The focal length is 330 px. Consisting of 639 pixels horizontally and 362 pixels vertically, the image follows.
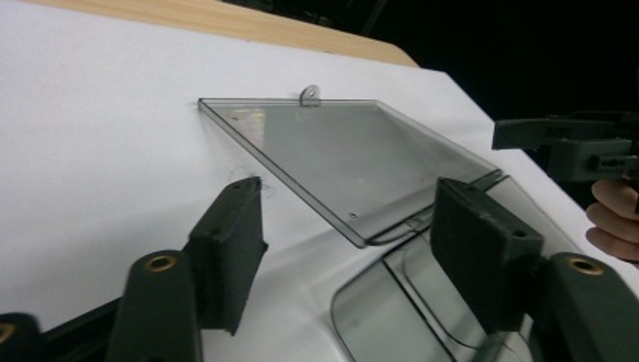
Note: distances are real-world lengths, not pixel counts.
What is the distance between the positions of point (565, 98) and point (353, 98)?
0.987m

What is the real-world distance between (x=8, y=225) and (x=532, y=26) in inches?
50.11

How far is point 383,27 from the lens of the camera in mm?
1333

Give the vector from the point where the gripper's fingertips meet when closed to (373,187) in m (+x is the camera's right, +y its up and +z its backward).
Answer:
(0.026, 0.003, -0.107)

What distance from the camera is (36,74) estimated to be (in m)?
0.141

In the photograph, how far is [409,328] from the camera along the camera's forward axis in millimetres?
159

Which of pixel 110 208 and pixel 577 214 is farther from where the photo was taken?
pixel 577 214

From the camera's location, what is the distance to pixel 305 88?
0.260 metres

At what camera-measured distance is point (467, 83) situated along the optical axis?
3.753 feet

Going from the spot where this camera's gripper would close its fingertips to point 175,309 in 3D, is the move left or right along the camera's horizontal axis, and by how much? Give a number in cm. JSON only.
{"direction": "left", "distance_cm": 3.2}

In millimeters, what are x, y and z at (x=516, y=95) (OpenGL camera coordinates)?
(633, 275, -1047)

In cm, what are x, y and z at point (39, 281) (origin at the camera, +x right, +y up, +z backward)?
(-8.4, -3.0, -9.8)

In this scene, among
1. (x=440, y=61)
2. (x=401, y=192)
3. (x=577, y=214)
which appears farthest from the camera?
(x=440, y=61)

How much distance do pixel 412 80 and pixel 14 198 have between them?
39.9 centimetres

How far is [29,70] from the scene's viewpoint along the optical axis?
0.140m

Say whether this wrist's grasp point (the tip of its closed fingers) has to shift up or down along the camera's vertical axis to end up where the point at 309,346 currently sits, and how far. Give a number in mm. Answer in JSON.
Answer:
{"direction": "down", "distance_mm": 58}

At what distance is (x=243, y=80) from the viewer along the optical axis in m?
0.221

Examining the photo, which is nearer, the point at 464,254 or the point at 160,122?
the point at 464,254

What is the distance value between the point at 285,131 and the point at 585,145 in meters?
0.179

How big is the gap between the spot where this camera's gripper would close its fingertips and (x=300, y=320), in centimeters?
5.6

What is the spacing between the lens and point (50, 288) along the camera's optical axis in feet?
0.322

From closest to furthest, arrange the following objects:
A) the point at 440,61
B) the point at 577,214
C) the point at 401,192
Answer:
the point at 401,192
the point at 577,214
the point at 440,61

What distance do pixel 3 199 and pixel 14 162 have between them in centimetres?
1.6

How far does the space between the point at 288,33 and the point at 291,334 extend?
1.075 ft

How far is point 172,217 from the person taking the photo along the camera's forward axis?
0.435ft

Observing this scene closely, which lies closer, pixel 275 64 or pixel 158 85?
pixel 158 85

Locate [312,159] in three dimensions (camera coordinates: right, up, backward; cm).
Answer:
(-0.4, 1.4, -20.6)
